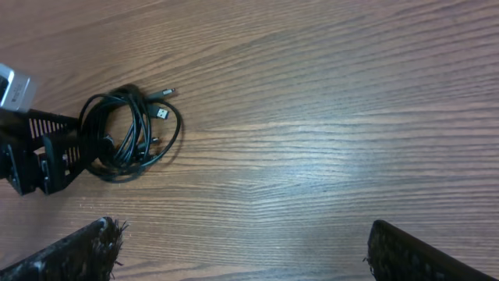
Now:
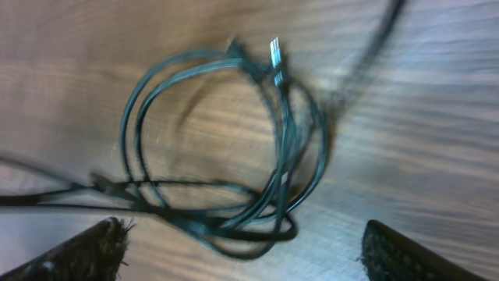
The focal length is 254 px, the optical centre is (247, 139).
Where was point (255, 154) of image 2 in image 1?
[182, 179]
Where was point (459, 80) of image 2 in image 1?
[265, 125]
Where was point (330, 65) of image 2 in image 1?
[215, 127]
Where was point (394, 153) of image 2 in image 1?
[248, 162]
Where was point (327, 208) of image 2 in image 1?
[223, 199]
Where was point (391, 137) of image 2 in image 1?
[245, 155]
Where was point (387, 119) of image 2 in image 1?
[242, 147]
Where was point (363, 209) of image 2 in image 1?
[240, 195]
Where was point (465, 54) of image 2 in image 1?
[264, 115]
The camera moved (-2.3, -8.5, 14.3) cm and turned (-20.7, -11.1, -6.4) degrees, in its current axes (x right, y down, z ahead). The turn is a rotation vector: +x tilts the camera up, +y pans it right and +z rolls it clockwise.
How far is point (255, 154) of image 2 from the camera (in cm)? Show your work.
Match in image 1: (182, 179)
Lens distortion: small
Corrected for the turn = (182, 179) rotated by (20.7, 11.1, 6.4) degrees = (234, 82)
Shift in y = 82 - 154 = -72 px
Pixels from centre = 82 - 139 = -57 px
Depth = (focal length × move down - pixels from centre × move ahead) / shift = (254 × (-8.5) - (-57) × 14.3) / (-72) = (-2159 - (-815.1)) / (-72) = -1343.9 / (-72) = 18.7 cm
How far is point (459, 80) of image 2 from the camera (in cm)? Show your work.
Match in image 1: (265, 125)
Lens distortion: small
Corrected for the turn = (265, 125) rotated by (20.7, 11.1, 6.4) degrees = (328, 30)
Shift in x = 328 - 459 = -131 px
Pixels from centre = 328 - 247 = 81 px
Depth = (focal length × move right - pixels from centre × move ahead) / shift = (254 × (-2.3) - 81 × 14.3) / (-131) = (-584.2 - 1158.3) / (-131) = -1742.5 / (-131) = 13.3 cm
